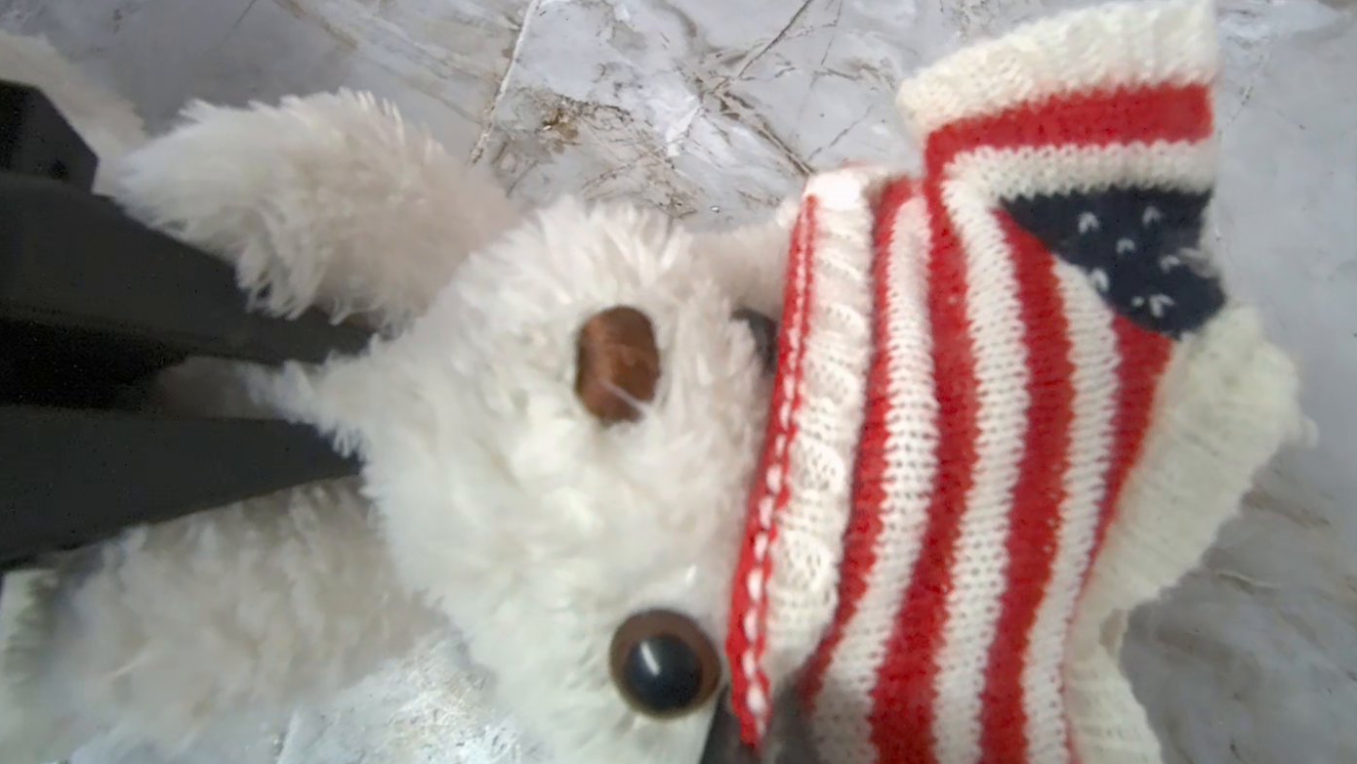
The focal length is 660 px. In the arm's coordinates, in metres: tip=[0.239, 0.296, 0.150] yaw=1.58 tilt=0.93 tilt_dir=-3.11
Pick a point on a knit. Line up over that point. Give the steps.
Knit: at (1036, 405)
Spot straight below the gripper: (765, 703)
Offset right in the image ≈ 0.041 m
Offset up in the image ≈ 0.037 m
Image right, in the arm's axes = (cos(yaw), sin(yaw)) = (cos(1.58), sin(1.58)) = (-0.009, 1.000)
Image up, in the arm's axes = (-sin(yaw), cos(yaw)) = (-1.000, -0.009)
Move = offset right · image right + offset up · image up = 0.041 · (-0.009, 1.000) + 0.037 · (-1.000, -0.009) = (-0.037, 0.041) m
Target = tip + move = (0.239, 0.296) + (-0.037, 0.041) = (0.202, 0.337) m
Distance to move = √((-0.037)² + 0.041²) = 0.055 m
Lined up already (within 0.02 m)? 0.055 ≥ 0.02, so no
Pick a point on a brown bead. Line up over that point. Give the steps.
Brown bead: at (626, 385)
Spot straight below the gripper: (765, 703)
Offset right in the image ≈ -0.015 m
Offset up in the image ≈ 0.038 m
Image right, in the arm's axes = (cos(yaw), sin(yaw)) = (cos(1.58), sin(1.58)) = (-0.009, 1.000)
Image up, in the arm's axes = (-sin(yaw), cos(yaw)) = (-1.000, -0.009)
Move = offset right · image right + offset up · image up = -0.015 · (-0.009, 1.000) + 0.038 · (-1.000, -0.009) = (-0.038, -0.015) m
Target = tip + move = (0.239, 0.296) + (-0.038, -0.015) = (0.201, 0.281) m
Distance to move = √((-0.038)² + (-0.015)²) = 0.041 m
Lined up already (within 0.02 m)? 0.041 ≥ 0.02, so no
